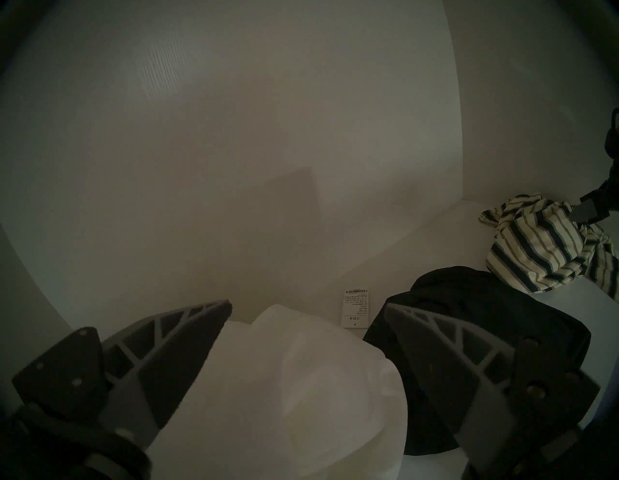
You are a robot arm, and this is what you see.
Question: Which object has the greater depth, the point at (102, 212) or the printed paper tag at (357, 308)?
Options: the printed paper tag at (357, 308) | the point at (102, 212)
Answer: the printed paper tag at (357, 308)

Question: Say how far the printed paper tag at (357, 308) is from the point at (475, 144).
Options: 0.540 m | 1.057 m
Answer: 0.540 m

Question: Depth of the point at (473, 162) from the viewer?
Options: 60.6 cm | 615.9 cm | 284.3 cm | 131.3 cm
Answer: 60.6 cm

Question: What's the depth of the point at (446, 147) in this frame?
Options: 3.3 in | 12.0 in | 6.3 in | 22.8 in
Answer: 22.8 in

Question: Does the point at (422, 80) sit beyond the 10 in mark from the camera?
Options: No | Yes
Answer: Yes

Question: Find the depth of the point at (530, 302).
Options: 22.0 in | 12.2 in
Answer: 12.2 in

